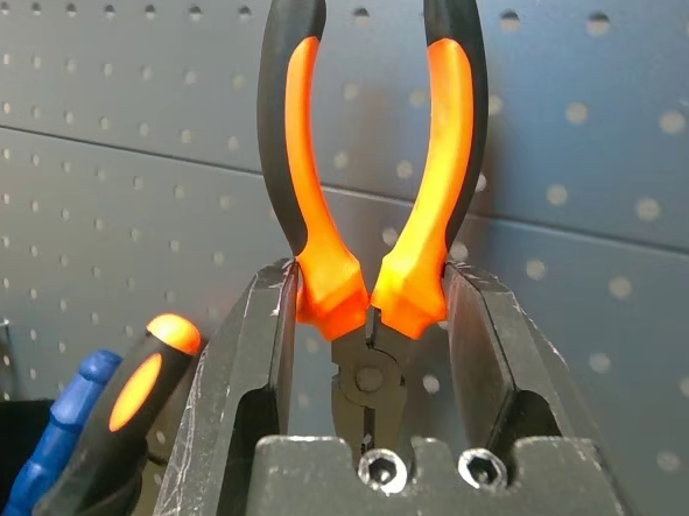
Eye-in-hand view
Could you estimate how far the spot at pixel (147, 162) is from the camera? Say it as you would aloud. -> two hundred twelve millimetres
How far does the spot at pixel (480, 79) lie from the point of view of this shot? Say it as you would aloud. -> one hundred nine millimetres
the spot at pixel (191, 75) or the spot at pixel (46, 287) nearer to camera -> the spot at pixel (191, 75)
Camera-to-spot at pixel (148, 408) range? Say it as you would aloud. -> one hundred eighty-two millimetres
